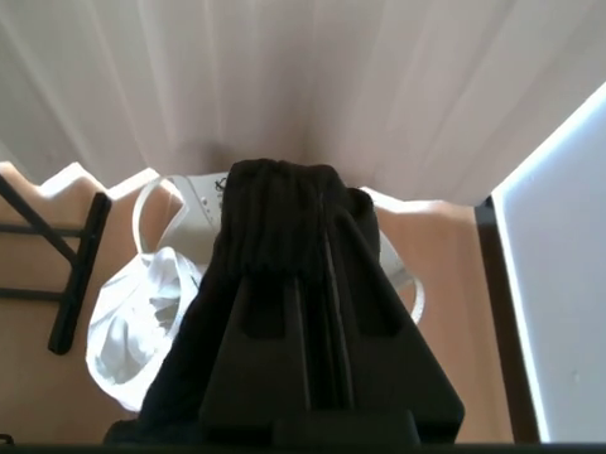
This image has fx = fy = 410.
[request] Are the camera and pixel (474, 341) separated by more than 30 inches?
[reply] yes
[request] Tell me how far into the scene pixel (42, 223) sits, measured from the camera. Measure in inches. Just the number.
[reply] 29.6
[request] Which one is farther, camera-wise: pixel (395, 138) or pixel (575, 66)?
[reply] pixel (395, 138)
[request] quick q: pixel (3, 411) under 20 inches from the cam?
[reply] no
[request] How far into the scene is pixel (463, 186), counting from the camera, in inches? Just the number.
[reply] 41.1
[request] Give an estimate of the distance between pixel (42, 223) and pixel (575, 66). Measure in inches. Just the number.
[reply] 38.9
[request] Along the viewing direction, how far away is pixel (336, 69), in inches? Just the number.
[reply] 28.5
